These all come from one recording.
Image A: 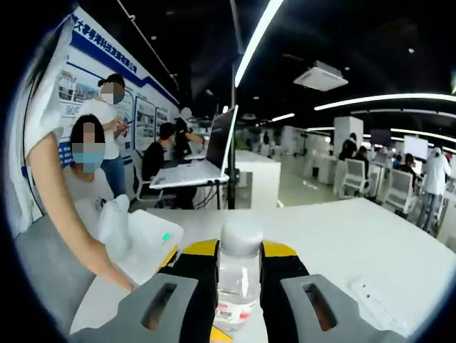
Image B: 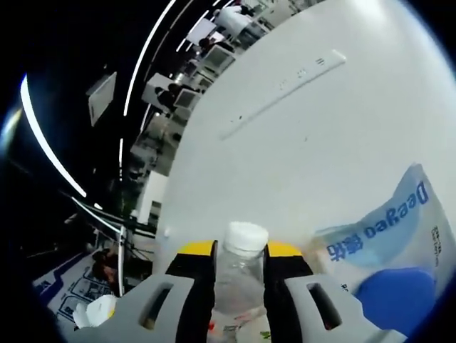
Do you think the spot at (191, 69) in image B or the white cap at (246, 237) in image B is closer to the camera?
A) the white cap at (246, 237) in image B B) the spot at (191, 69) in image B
A
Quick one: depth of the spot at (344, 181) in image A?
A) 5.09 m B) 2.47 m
B
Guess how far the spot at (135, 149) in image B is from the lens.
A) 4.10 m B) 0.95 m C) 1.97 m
A
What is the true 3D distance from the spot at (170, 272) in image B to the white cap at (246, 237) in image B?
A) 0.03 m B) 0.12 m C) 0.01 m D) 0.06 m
D
